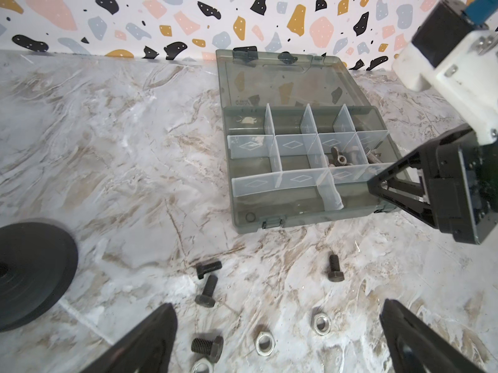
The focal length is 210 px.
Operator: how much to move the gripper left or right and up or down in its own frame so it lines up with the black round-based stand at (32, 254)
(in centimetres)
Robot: 29.1 centimetres to the left / 8.2 centimetres down
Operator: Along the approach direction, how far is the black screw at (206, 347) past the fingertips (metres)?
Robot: 0.077 metres
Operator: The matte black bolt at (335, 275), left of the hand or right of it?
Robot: right
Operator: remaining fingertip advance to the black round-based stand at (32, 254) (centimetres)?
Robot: 12.7 centimetres
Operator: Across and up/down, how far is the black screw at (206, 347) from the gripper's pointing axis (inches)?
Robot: 3.3 inches to the left / 6.6 inches down
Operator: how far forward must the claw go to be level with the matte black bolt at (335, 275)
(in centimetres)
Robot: 14.9 centimetres
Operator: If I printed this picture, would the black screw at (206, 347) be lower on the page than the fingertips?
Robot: yes
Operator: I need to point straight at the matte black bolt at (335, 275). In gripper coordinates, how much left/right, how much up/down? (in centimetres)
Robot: 7.6 centimetres to the right / 13.8 centimetres down
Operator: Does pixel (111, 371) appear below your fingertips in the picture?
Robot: yes
